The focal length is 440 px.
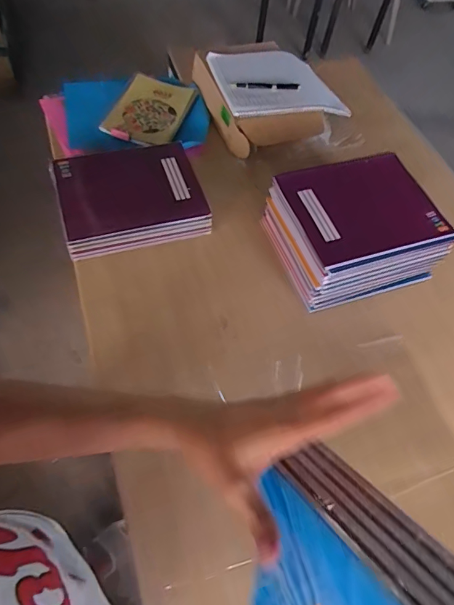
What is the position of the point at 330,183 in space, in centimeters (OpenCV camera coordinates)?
(18.3, -21.3, 77.5)

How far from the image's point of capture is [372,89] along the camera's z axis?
1.147m

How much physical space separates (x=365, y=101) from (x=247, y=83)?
37.4 centimetres

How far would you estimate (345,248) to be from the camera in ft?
2.302

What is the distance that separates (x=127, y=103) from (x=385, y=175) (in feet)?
2.108

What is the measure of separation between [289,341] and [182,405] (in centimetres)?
42.8

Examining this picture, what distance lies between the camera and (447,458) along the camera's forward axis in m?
0.677

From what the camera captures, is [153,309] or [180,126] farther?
[180,126]

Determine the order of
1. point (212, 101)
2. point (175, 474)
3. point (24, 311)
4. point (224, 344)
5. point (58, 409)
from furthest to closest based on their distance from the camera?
point (24, 311) → point (212, 101) → point (224, 344) → point (175, 474) → point (58, 409)

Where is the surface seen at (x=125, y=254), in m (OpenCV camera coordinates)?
(-0.187, -0.089, 0.805)

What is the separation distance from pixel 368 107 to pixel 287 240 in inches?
24.44

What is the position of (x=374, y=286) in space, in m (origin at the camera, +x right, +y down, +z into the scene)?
(0.258, -0.029, 0.779)

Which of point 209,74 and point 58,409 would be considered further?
point 209,74

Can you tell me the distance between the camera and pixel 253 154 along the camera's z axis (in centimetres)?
95.6

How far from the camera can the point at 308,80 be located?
100.9 cm

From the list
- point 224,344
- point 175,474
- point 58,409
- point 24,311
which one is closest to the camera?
point 58,409

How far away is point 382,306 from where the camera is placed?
78.2 cm

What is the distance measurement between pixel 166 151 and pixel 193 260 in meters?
0.234

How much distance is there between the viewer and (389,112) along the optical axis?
1140 mm

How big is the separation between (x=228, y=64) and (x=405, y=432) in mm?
881

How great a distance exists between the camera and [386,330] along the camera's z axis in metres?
0.771

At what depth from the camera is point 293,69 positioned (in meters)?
1.009
